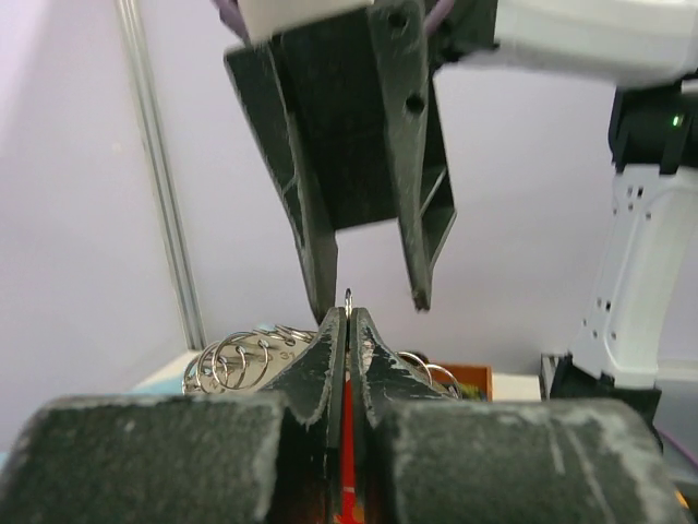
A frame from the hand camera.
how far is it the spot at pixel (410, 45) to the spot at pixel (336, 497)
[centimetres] Roughly 15.9 centimetres.
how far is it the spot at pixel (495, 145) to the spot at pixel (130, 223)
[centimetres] Roughly 68.0 centimetres.
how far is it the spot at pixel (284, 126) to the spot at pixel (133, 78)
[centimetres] Roughly 80.9 centimetres.
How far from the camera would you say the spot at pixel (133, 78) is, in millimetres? Somewhere near 818 millimetres.
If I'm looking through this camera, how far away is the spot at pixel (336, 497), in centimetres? Estimated at 6.7 centimetres.
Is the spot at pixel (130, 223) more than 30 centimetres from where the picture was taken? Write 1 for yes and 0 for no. 1
